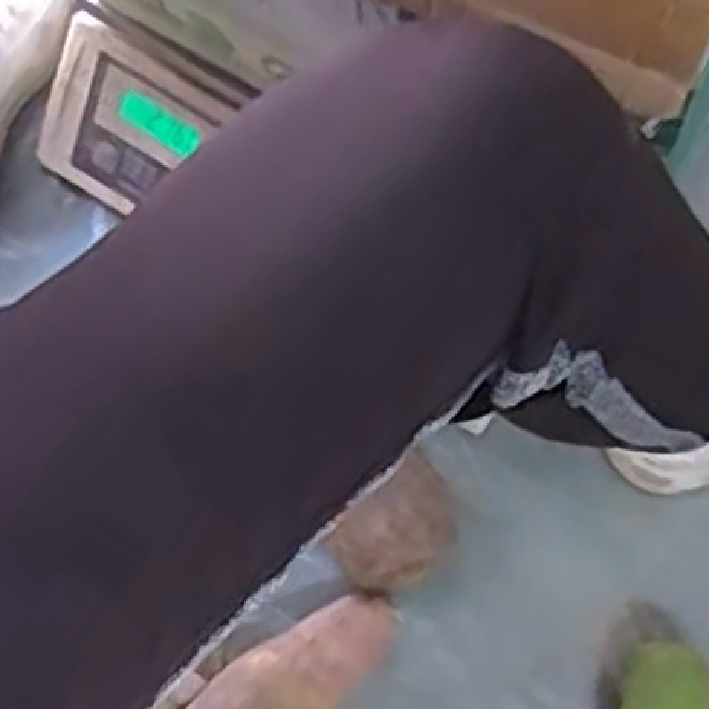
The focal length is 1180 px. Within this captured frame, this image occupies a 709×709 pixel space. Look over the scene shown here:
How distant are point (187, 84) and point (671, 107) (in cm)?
35.0

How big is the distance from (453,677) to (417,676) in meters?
0.021

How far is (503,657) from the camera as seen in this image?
26.82 inches

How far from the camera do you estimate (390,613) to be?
2.199 ft

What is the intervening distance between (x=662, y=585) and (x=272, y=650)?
233mm

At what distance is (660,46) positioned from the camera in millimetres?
441

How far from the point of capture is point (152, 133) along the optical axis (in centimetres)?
76.2

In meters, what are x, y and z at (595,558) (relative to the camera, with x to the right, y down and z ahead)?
(0.145, 0.123, 0.690)

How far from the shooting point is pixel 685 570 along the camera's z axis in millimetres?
682

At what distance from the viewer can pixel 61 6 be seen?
0.818 m

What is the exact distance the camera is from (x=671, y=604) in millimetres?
680

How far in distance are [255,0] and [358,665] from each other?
0.351 m

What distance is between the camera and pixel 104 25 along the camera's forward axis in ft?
2.442

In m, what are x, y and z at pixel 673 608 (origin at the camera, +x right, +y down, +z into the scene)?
(0.191, 0.153, 0.680)

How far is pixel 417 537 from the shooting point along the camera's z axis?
634 millimetres

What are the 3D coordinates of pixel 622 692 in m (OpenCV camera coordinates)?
(0.153, 0.194, 0.647)
